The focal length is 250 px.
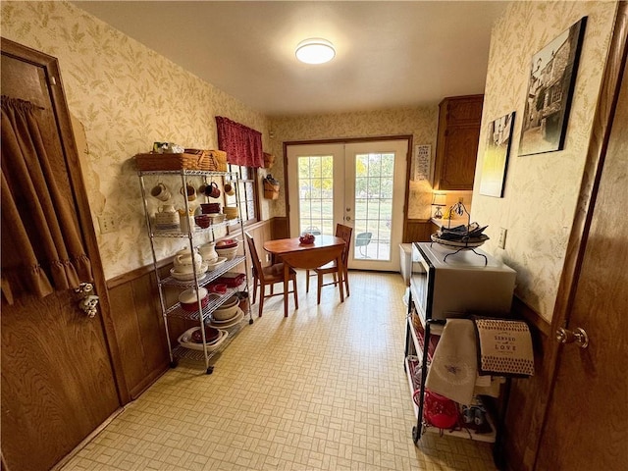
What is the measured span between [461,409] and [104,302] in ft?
7.19

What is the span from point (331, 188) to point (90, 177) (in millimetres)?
2899

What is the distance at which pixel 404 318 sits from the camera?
2.72 metres

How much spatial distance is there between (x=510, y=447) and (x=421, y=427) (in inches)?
16.2

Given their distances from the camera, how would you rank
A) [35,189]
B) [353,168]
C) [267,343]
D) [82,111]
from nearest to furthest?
[35,189] → [82,111] → [267,343] → [353,168]

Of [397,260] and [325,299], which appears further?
[397,260]

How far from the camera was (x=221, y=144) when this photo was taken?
2.65 metres

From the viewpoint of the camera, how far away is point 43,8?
4.04ft

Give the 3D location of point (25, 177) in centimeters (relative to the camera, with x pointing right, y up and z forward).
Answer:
(-125, 25, 109)

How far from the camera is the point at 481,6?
4.66ft

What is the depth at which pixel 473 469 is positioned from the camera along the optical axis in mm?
1310

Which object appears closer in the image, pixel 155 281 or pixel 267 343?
pixel 155 281

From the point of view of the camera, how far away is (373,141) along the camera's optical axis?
3611 millimetres

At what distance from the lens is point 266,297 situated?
9.74 feet

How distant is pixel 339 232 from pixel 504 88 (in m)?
2.26

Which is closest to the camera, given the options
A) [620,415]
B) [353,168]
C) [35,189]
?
[620,415]

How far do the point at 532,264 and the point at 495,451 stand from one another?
103cm

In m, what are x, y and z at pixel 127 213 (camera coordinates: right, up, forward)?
(-1.26, 0.15, 1.71)

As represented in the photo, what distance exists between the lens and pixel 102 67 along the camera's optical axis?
4.96ft

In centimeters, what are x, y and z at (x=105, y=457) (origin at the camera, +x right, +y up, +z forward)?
(-115, -122, 139)

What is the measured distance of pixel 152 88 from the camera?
186 centimetres

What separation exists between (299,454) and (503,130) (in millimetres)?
2133

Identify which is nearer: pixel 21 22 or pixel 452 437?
pixel 21 22
